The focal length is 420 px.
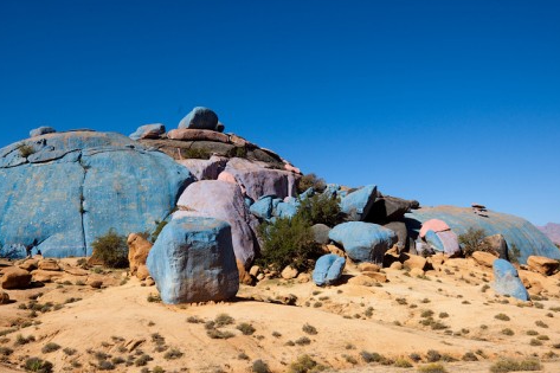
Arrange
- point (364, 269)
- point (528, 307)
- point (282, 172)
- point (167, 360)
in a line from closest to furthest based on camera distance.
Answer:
point (167, 360) < point (528, 307) < point (364, 269) < point (282, 172)

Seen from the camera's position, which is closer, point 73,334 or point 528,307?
point 73,334

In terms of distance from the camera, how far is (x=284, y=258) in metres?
26.5

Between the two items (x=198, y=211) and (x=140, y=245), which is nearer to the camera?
(x=140, y=245)

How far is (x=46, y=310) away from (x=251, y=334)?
31.7 ft

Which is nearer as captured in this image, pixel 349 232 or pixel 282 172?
pixel 349 232

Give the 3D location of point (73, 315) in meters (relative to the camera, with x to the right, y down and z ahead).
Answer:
(-8.08, 5.06, 15.66)

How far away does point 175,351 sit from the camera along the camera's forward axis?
1277cm

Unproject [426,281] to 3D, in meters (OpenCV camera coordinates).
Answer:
(8.92, 5.82, 25.90)

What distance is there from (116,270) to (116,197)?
24.7 ft

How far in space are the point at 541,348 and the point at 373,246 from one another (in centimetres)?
1280

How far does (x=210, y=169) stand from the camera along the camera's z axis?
3646 centimetres

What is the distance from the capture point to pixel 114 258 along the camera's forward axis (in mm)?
27110

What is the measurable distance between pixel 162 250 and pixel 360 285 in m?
11.1

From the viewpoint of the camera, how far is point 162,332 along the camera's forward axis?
45.7 feet

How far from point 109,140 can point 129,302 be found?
22.4 m

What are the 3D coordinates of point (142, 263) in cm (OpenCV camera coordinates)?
(-813, 455, 2401)

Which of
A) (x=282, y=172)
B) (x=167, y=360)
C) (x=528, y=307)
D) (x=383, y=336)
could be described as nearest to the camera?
(x=167, y=360)

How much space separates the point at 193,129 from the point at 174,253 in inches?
1135

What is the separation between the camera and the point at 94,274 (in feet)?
80.9

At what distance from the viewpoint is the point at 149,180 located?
3321 centimetres

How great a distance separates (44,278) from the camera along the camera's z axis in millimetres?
22554

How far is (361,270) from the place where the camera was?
84.5 feet
